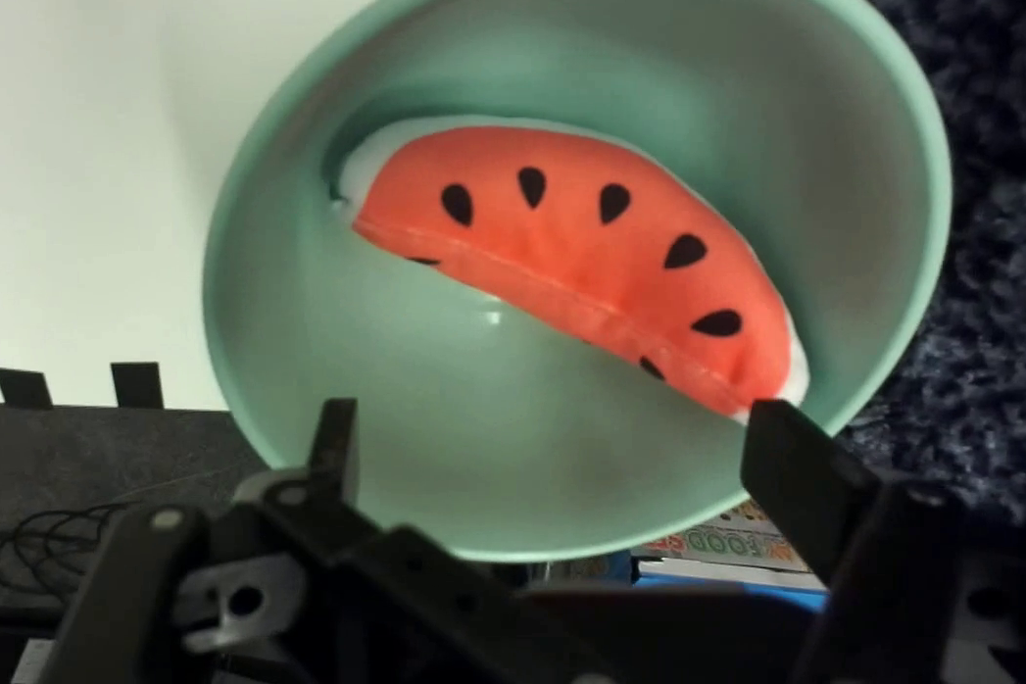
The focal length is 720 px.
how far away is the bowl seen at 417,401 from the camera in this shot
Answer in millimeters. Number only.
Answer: 226
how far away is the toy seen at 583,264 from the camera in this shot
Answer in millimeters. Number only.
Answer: 189
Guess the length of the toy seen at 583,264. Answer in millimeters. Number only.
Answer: 123
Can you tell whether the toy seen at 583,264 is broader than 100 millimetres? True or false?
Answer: False.
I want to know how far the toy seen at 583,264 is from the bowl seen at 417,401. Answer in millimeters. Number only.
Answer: 69
